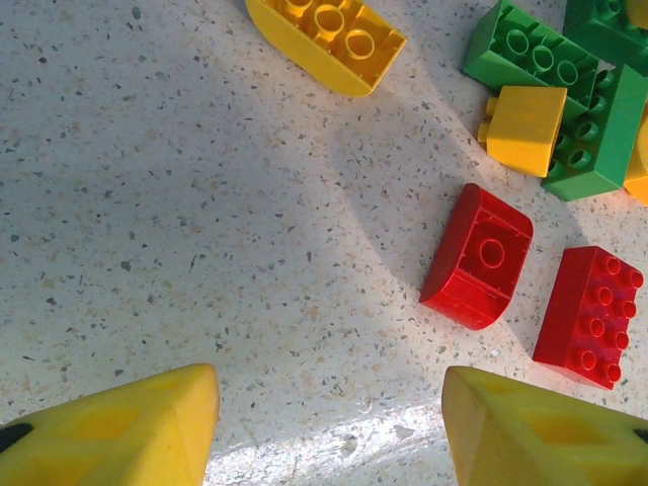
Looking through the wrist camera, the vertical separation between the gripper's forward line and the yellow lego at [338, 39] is 74 millimetres up.
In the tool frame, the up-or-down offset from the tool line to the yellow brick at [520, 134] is 35 millimetres up.
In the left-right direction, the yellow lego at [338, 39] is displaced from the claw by 3 millimetres right.
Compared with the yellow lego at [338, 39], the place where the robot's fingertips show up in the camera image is lower.
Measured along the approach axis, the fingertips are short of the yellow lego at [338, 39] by 121 millimetres.
